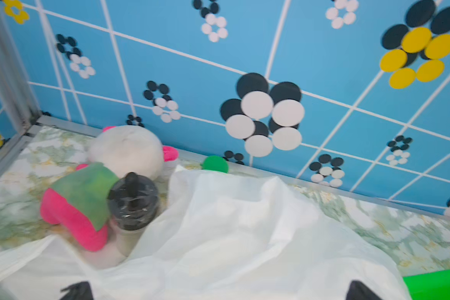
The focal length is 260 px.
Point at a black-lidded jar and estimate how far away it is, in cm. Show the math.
Pixel: (132, 203)
Edges: (107, 196), (148, 224)
Size in pixels = √((148 − 107)² + (224 − 196)²) = 50 px
Actual size ≈ 5.8 cm
Depth = focal length × actual size ÷ size in pixels = 260 × 5.8 ÷ 50 = 30.2 cm
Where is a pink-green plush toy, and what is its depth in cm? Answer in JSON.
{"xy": [80, 200], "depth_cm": 34.6}
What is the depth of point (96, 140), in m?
0.42
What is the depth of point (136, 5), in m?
0.37
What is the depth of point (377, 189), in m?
0.56
